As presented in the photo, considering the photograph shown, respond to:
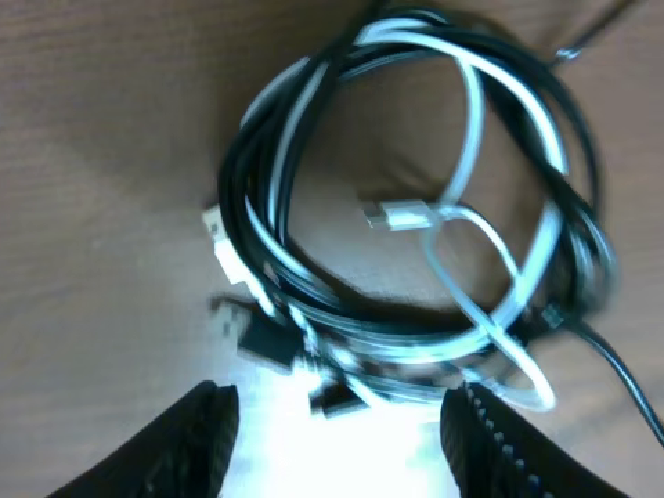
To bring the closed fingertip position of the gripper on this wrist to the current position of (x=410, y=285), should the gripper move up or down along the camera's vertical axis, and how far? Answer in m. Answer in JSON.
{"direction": "up", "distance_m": 0.020}

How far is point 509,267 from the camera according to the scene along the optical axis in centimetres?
16.9

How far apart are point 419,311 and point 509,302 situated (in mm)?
34

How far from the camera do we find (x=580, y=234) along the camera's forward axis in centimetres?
15.9

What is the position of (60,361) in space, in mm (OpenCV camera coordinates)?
(-99, 41, 165)

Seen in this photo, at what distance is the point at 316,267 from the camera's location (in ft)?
0.541

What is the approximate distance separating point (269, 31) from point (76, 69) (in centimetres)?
6.4

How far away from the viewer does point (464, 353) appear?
169mm

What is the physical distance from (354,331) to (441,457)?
70mm

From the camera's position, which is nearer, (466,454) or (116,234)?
(466,454)

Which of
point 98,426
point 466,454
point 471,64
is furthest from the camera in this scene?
point 98,426

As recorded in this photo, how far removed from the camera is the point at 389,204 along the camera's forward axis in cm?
16.2

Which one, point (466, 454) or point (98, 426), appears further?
point (98, 426)

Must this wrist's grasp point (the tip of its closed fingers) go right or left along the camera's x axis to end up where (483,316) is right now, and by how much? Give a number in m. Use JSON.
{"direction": "right", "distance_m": 0.056}

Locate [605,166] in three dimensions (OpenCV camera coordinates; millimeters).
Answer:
(102, -31, 165)

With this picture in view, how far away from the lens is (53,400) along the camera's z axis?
0.168 metres

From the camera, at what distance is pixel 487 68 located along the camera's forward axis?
0.146 metres

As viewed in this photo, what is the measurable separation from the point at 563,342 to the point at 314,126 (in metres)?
0.128

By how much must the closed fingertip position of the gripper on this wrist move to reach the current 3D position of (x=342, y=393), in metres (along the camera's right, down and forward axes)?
(0.003, 0.022, 0.078)

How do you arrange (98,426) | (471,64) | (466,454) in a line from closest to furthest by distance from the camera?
(466,454), (471,64), (98,426)

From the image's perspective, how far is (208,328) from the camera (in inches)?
6.55

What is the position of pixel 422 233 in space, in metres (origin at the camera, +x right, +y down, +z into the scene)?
(0.033, -0.006, 0.165)

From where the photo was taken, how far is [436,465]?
0.598ft

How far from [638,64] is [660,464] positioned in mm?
166

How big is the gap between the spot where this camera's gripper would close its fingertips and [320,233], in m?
0.078

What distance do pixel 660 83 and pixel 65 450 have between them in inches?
10.27

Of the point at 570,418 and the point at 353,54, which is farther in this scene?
the point at 570,418
